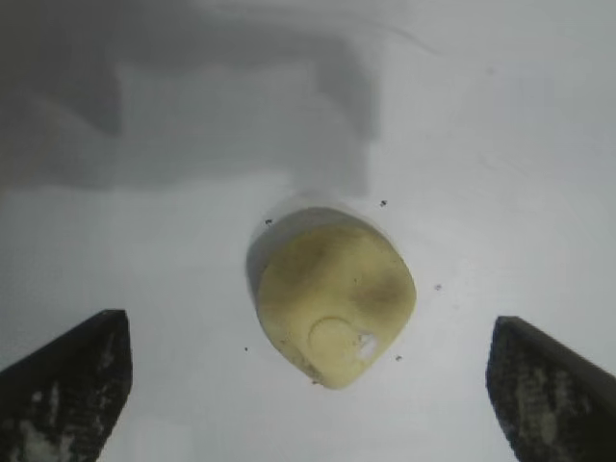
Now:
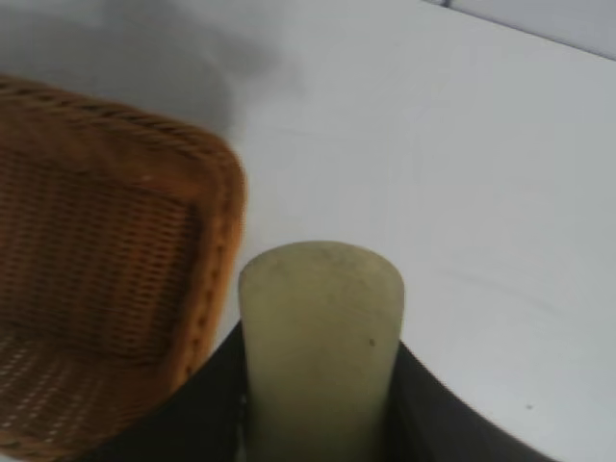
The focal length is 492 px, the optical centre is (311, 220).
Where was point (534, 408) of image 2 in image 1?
[385, 210]
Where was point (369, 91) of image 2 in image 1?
out of view
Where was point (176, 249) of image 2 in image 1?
out of view
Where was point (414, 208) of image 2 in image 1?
out of view
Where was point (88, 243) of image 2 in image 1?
out of view
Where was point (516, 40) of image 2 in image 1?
out of view
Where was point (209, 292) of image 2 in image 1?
out of view
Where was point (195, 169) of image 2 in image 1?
out of view
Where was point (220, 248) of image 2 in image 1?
out of view
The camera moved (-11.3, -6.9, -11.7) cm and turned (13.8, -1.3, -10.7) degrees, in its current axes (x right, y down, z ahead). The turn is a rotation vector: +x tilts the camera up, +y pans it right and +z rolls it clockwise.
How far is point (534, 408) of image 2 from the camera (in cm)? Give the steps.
Match in image 1: (385, 210)
Lens distortion: small
Corrected for the turn = (385, 210) rotated by (-13.8, 1.3, 10.7) degrees = (388, 345)
Disparity in x = 388 - 534 = -146 px
Pixels from centre = 388 - 311 = 77 px
Depth = (focal length × move right - pixels from centre × move ahead) / disparity = (492 × (-11.3) - 77 × (-11.7)) / (-146) = (-5559.6 - (-900.9)) / (-146) = -4658.7 / (-146) = 31.9 cm
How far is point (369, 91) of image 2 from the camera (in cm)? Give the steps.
Match in image 1: out of view, so can't triangulate
Depth by eye ≈ 33.5 cm
